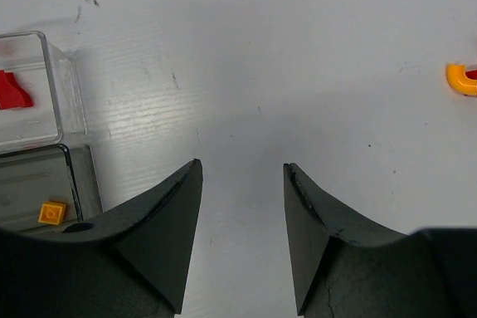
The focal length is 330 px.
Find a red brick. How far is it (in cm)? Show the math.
Location: (11, 89)
Edge pixels: (8, 72), (16, 108)
Size in the image = √((16 − 8)² + (108 − 72)²) = 37 px
Real size ≈ 3.2 cm
Distance = focal length × real size ÷ size in the image = 330 × 3.2 ÷ 37 = 28.5 cm
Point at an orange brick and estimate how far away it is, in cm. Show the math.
Location: (52, 213)
Edge pixels: (41, 210), (64, 214)
Size in the image = √((64 − 41)² + (214 − 210)²) = 23 px
Real size ≈ 2.0 cm
Distance = focal length × real size ÷ size in the image = 330 × 2.0 ÷ 23 = 28.7 cm
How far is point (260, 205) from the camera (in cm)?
32.3
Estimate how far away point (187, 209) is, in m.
0.122
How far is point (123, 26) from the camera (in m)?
0.296
